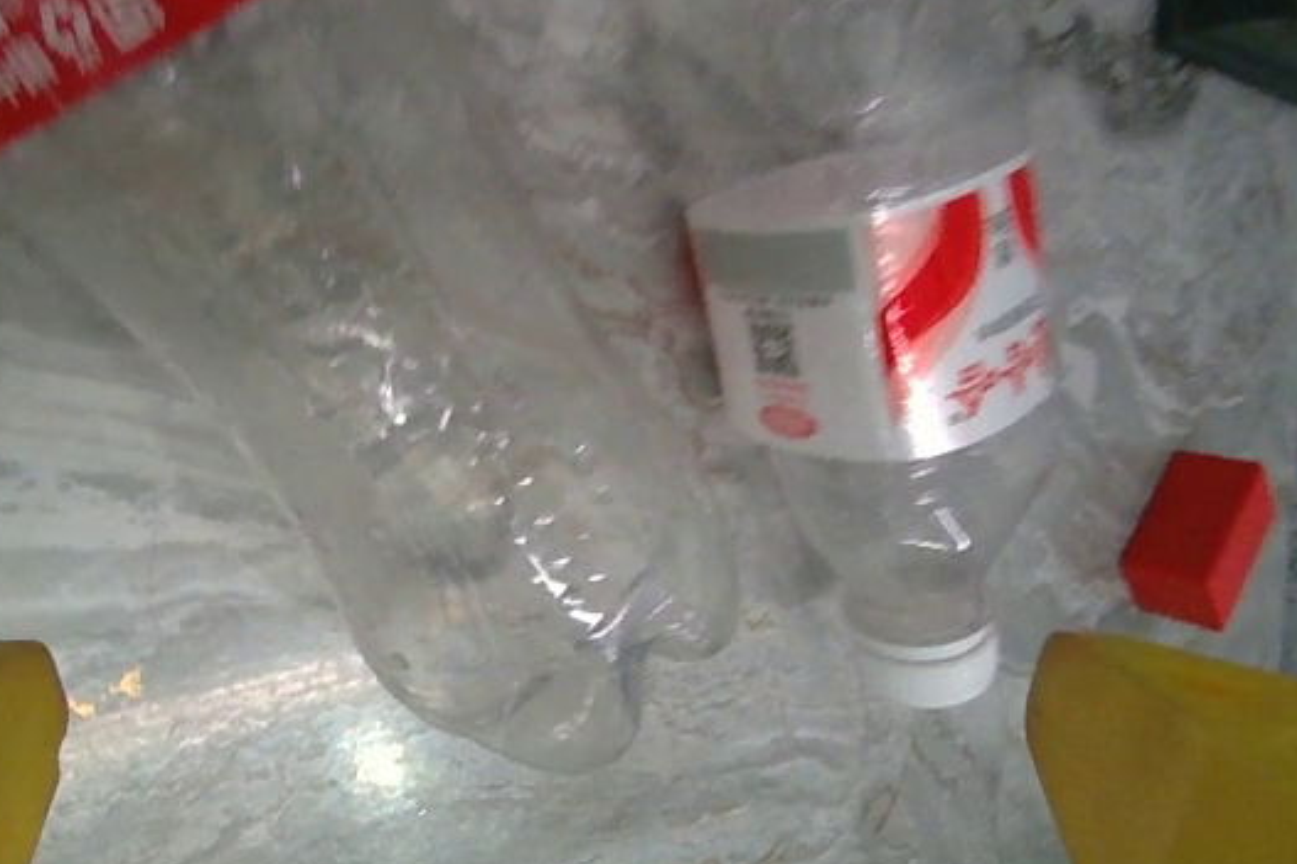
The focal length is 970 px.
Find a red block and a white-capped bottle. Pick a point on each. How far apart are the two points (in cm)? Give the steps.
Red block: at (1202, 535), depth ≈ 34.9 cm
White-capped bottle: at (884, 355), depth ≈ 17.3 cm
Gap in the image plane ≈ 19.6 cm
Depth gap = 34.9 - 17.3 = 17.6 cm
Straight-line distance = sqrt(gap in the image plane^2 + depth gap^2) = sqrt(19.6^2 + 17.6^2) = 26.3 cm
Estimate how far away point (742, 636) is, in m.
0.238
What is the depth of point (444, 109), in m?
0.179
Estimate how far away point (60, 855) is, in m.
0.149
